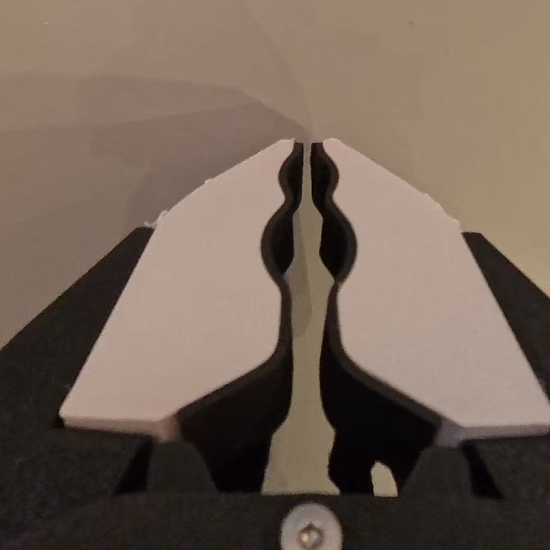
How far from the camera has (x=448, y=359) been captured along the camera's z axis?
73 millimetres

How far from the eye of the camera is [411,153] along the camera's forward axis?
14.9cm

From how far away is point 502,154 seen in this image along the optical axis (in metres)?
0.154

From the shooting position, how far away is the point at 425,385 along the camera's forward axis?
0.070 m

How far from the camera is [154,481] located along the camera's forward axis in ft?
0.205

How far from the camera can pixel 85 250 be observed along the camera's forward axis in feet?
0.463

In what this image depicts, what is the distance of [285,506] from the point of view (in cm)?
5.6

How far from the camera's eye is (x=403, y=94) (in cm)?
14.4

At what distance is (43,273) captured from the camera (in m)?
0.141
